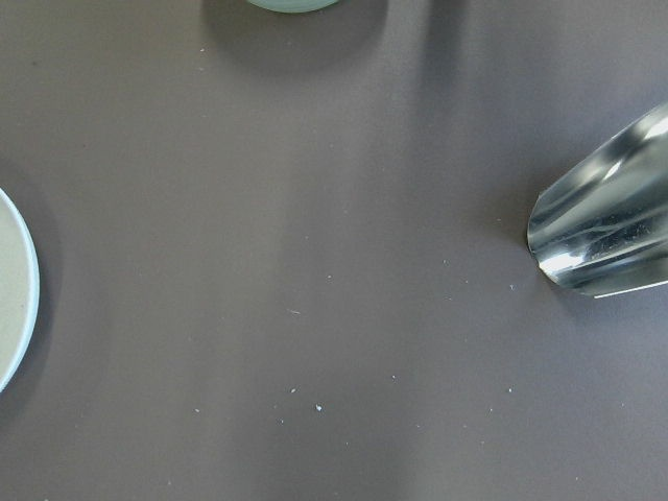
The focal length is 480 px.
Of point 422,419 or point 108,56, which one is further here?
point 108,56

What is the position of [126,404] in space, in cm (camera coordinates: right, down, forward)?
(-13.9, 10.4, 32.2)

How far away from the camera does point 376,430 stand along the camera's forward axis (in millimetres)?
302

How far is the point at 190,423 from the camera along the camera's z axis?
12.43 inches

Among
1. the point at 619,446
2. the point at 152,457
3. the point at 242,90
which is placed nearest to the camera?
the point at 619,446

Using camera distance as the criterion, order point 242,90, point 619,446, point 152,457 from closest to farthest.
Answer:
point 619,446, point 152,457, point 242,90

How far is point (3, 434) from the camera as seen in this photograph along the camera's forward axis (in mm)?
330

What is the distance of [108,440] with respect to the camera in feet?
1.052

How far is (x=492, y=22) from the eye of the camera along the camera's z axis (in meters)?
0.327

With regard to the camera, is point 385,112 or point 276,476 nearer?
point 276,476

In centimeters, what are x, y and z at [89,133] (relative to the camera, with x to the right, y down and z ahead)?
(-17.9, -8.5, 35.2)

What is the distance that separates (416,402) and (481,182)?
14.7 centimetres

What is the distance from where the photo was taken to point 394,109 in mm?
327

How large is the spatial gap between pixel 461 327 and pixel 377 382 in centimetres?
6.4

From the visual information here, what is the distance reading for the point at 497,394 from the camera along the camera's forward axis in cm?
29.6

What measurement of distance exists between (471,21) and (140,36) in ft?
0.784

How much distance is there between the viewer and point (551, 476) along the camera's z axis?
287mm

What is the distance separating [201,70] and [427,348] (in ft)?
0.818

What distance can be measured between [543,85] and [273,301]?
0.747ft

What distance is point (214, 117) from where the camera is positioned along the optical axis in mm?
342

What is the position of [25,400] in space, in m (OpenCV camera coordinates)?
(-0.214, 0.105, 0.332)

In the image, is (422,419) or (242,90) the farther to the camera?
(242,90)

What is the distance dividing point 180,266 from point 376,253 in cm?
13.4
